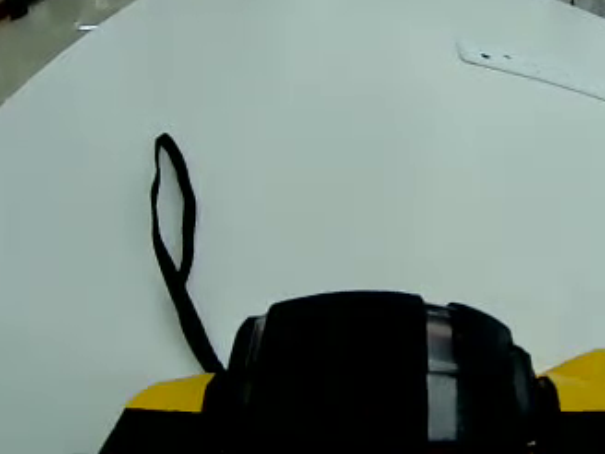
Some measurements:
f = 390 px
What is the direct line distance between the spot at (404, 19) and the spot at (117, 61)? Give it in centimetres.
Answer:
34.4cm.
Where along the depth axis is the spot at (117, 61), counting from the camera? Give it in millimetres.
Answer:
333mm.
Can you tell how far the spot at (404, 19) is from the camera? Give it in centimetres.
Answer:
42.8cm.
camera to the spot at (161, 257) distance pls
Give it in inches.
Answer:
7.4in.
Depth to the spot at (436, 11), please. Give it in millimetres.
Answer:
465mm.
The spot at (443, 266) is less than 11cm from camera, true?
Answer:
No.
